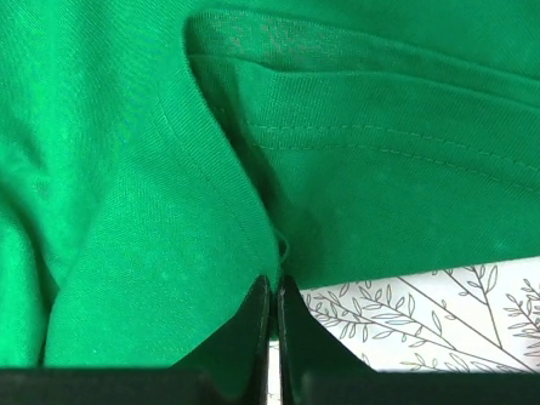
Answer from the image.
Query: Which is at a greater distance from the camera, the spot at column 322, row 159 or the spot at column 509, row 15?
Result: The spot at column 322, row 159
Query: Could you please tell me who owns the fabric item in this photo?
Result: Sorry, the photo can't show that.
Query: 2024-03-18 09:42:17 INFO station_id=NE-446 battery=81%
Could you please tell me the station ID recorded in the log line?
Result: The station ID recorded in the log line is NE-446.
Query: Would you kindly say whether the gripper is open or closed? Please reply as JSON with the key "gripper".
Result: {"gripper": "closed"}
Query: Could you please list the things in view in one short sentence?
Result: In view are a green fabric garment, a white surface with a black leafy branch pattern, and the dark gripper.
